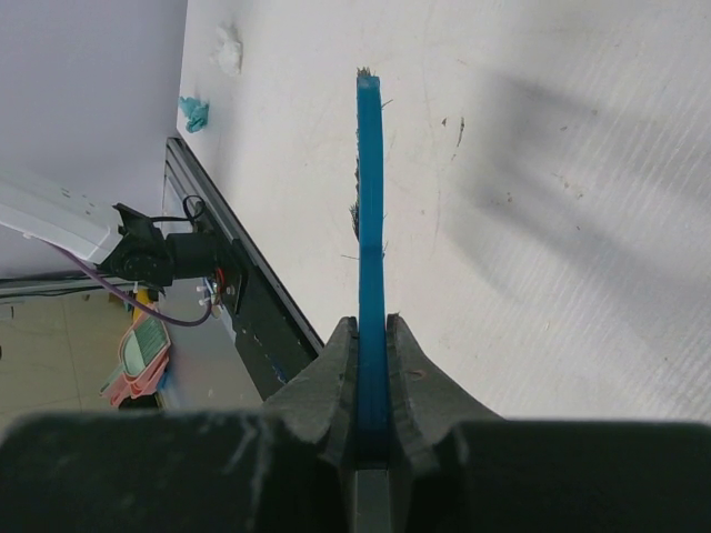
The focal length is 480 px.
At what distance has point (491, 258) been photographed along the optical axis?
27.8 centimetres

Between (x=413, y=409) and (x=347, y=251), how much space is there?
33.1cm

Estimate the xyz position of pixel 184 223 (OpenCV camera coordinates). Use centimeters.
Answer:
(-27.8, -7.1, 78.2)

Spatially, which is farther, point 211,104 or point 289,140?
point 211,104

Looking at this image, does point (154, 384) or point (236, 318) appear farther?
point (154, 384)

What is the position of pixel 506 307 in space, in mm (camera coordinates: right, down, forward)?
(87, 23, 272)

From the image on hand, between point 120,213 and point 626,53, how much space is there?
54.1cm

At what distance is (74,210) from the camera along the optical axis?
53.4 cm

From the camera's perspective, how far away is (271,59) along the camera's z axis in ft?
1.623

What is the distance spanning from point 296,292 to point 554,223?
30.0 cm

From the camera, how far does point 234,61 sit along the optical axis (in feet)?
1.853

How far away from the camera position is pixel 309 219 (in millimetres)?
455

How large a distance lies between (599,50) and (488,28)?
0.240 ft

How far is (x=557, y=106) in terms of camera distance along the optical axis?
236 mm

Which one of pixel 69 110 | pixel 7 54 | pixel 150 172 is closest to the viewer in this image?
pixel 7 54

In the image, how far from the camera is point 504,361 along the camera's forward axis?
0.276 meters

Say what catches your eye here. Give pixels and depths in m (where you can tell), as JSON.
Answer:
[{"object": "brush handle", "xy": [369, 200]}, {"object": "white scrap", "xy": [227, 50], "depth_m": 0.564}]

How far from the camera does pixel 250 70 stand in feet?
1.780
